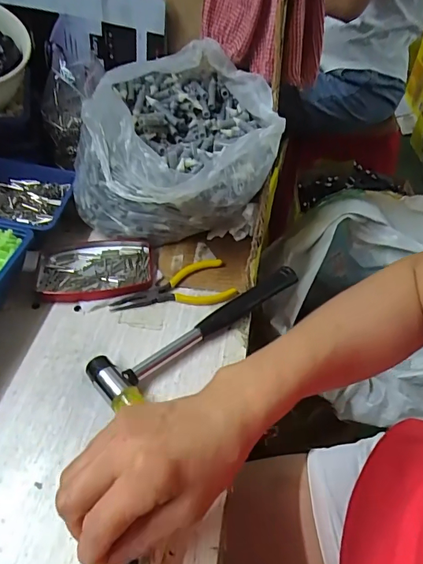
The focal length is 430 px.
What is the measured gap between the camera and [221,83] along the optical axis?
1.777 ft

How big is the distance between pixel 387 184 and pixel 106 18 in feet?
2.832

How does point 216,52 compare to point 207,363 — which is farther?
point 216,52

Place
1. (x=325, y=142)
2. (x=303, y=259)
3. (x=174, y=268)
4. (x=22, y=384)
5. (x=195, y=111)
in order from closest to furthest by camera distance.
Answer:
(x=22, y=384) → (x=174, y=268) → (x=195, y=111) → (x=303, y=259) → (x=325, y=142)

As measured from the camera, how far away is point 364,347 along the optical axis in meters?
0.308

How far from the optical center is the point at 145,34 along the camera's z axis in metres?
0.568

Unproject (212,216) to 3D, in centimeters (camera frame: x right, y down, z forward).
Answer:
(0.1, -7.1, 46.0)

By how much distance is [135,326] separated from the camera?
0.421 meters

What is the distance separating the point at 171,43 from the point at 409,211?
48.6 centimetres

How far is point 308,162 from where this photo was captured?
1.198 metres

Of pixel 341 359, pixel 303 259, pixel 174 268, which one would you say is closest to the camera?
pixel 341 359

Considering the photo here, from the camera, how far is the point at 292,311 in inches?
22.34

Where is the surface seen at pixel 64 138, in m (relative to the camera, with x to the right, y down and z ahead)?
(-0.192, -0.187, 0.557)

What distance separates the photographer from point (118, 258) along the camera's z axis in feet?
1.606

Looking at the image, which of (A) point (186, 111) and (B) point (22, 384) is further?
(A) point (186, 111)

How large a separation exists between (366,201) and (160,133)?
308mm

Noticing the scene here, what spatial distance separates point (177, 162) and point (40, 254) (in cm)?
18.9

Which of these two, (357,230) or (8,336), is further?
(357,230)

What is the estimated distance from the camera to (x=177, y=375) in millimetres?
379

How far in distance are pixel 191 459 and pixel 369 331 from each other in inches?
6.36

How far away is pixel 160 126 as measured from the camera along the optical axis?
51.2cm

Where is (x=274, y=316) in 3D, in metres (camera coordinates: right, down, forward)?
(0.084, 0.046, 0.569)

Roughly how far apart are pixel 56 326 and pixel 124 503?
0.819 feet
